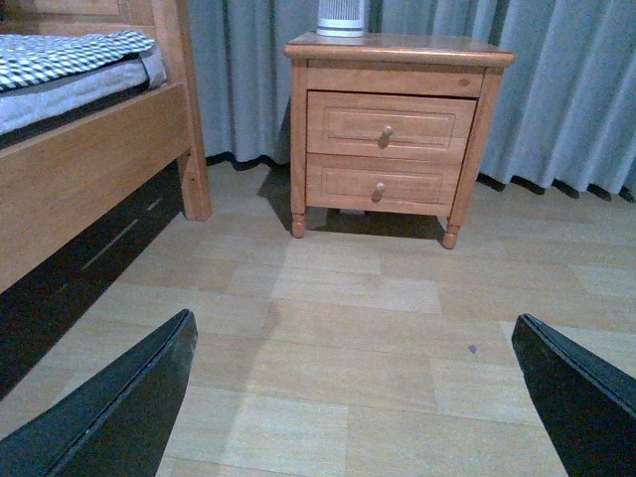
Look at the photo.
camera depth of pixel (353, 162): 37 inches.
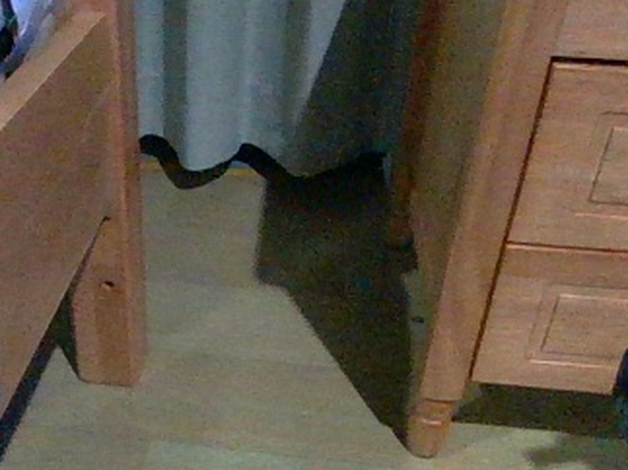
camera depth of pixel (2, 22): 17 inches.
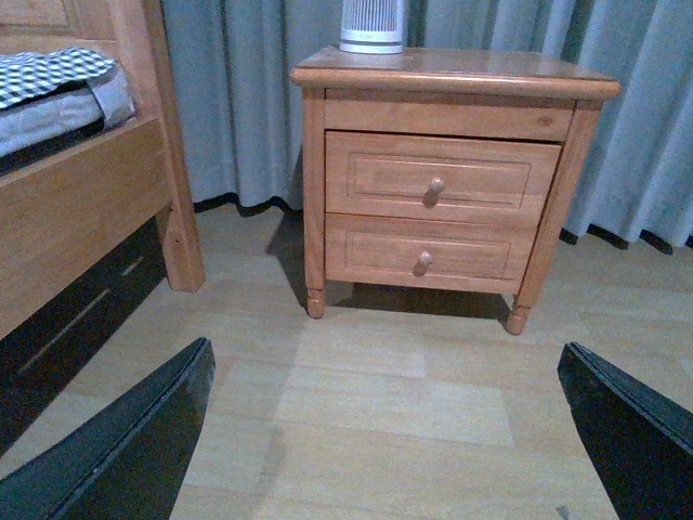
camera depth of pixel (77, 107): 23 inches.
